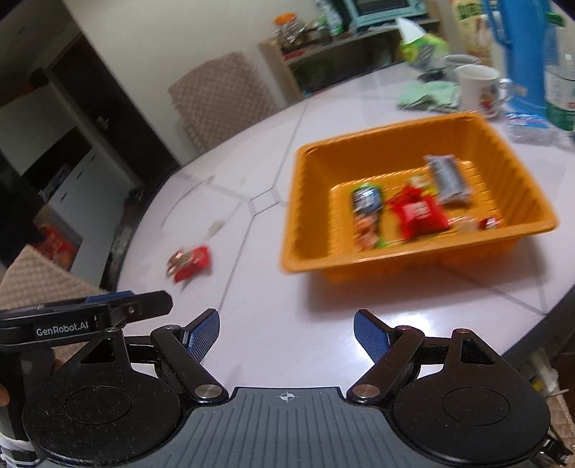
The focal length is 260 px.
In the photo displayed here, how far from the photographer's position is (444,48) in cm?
45.6

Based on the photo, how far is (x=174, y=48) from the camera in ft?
3.371

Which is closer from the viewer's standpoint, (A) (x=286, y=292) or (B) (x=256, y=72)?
(A) (x=286, y=292)

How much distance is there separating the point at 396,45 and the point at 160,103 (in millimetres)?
1272

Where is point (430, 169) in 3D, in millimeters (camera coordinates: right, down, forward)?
(189, -104, 308)

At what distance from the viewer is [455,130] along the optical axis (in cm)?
28.8

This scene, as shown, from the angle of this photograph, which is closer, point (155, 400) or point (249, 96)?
point (155, 400)

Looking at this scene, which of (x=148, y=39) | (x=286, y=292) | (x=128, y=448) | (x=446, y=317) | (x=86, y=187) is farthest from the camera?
(x=86, y=187)

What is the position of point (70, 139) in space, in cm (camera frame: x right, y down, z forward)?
(-232.4, -117.3, 199.6)

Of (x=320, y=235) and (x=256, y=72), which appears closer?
(x=320, y=235)

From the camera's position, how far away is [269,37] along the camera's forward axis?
3.604ft

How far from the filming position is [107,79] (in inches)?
77.80

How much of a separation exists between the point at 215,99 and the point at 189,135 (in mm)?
384

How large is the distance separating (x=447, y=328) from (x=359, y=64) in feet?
5.179

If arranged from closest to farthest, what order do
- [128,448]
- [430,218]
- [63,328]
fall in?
[128,448] < [63,328] < [430,218]

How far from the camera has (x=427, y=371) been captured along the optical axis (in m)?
0.191

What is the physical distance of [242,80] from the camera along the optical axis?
1.063 metres

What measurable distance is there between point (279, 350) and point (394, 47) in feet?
4.568

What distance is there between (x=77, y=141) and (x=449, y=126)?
3267mm

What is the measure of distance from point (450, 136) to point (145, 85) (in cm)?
148.8

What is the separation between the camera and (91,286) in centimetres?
84.9

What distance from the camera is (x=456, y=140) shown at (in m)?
0.298

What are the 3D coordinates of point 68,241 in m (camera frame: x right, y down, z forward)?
(-1.819, -0.061, 1.695)
